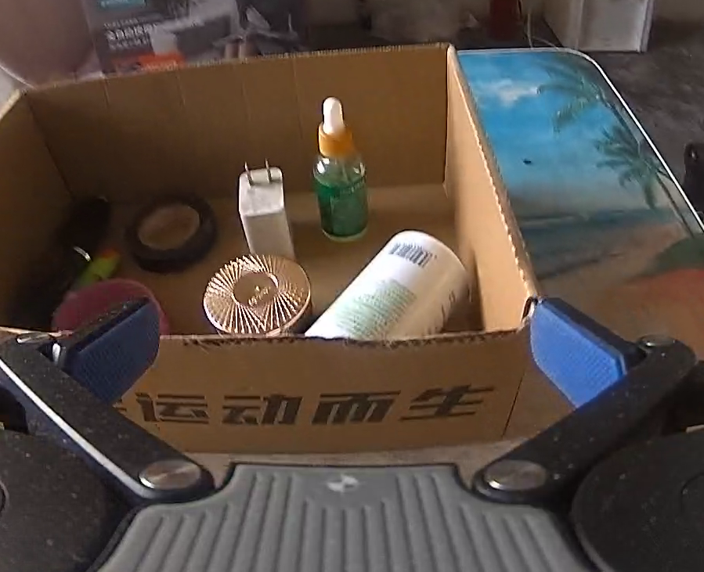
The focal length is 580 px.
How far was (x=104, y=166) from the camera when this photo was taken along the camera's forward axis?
0.42 m

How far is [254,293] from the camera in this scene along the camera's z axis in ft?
1.04

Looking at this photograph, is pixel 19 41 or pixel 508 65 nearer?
pixel 508 65

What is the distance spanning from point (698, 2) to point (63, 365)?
2.13 metres

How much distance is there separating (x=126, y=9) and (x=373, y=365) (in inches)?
41.86

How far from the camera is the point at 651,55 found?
58.66 inches

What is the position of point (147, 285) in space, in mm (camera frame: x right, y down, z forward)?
(-140, 3, 389)

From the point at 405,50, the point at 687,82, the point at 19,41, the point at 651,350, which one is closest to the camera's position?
the point at 651,350

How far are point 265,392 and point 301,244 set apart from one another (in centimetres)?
17.7

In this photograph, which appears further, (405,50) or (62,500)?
(405,50)

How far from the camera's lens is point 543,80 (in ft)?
1.74

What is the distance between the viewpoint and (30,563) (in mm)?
45

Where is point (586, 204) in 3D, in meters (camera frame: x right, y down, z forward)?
(0.176, -0.056, 0.412)

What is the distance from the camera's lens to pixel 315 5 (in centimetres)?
166.8

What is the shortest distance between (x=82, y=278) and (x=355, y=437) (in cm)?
22.1

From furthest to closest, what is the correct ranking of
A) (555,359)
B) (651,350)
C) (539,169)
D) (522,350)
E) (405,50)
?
1. (539,169)
2. (405,50)
3. (522,350)
4. (555,359)
5. (651,350)

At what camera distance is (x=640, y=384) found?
0.259 ft

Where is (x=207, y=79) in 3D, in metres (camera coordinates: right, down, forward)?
(-0.099, -0.138, 0.372)

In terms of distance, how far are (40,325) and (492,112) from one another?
0.41 m

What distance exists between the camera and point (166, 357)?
0.22 m

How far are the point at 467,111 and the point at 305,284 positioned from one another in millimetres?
130

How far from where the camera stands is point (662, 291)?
1.156 ft

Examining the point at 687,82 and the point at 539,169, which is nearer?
the point at 539,169
